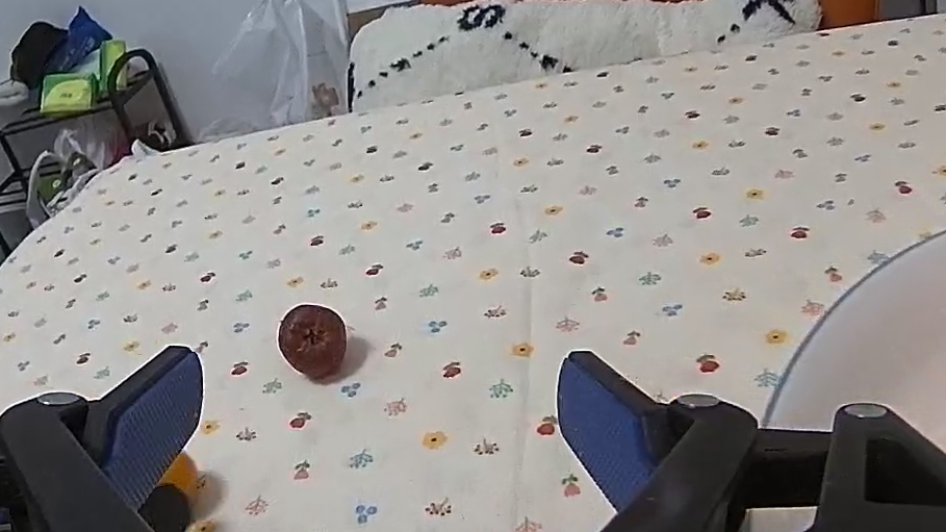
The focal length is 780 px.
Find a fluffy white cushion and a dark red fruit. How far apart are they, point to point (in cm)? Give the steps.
Fluffy white cushion: pixel (415, 53), depth ~ 73.5 cm
Dark red fruit: pixel (311, 331), depth ~ 27.4 cm
Difference in the image plane ~ 18.2 cm
Depth difference = 73.5 - 27.4 = 46.1 cm
Distance = sqrt(difference in the image plane**2 + depth difference**2) = sqrt(18.2**2 + 46.1**2) = 49.6 cm
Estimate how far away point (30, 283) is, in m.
0.408
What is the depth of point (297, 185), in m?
0.422
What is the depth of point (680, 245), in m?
0.281
